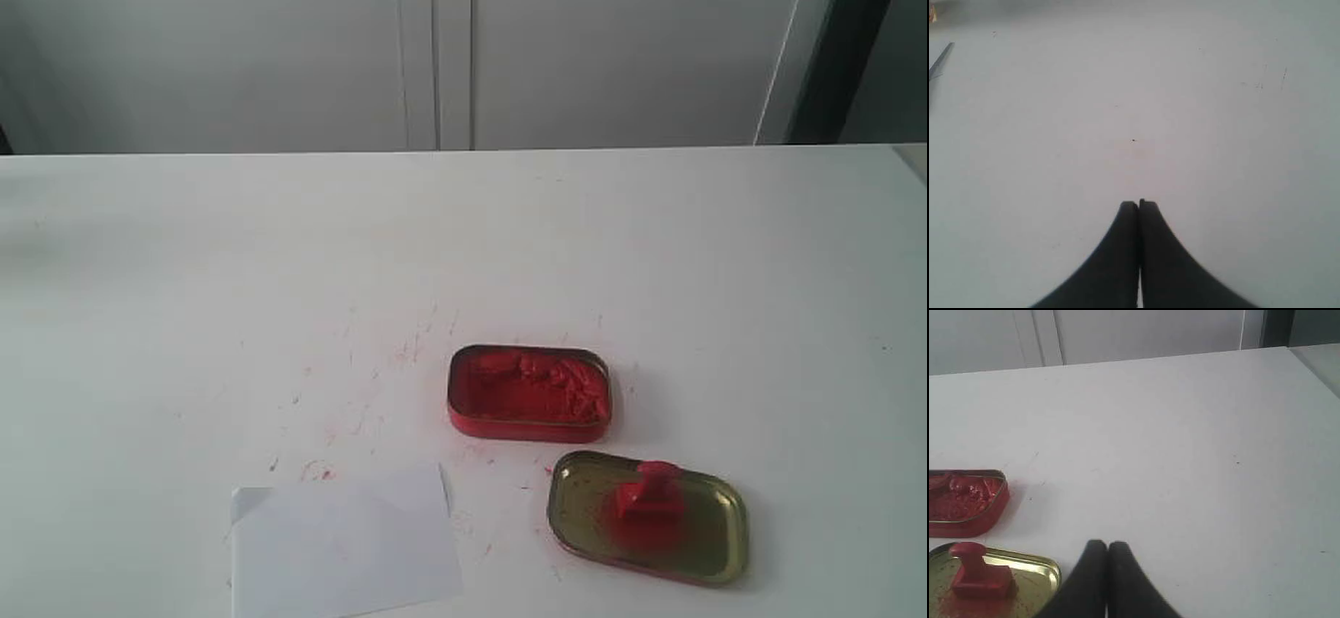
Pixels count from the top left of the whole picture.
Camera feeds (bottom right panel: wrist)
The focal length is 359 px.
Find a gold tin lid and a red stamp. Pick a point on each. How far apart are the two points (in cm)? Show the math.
Gold tin lid: at (1032, 568), depth ≈ 30.4 cm
Red stamp: at (977, 575), depth ≈ 29.1 cm
Difference across the image ≈ 4.1 cm
Depth difference = 30.4 − 29.1 = 1.3 cm
Total distance = √(difference across the image² + depth difference²) = √(4.1² + 1.3²) = 4.3 cm
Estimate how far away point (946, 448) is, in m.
0.477
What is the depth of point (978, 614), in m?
0.277
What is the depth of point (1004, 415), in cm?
53.1
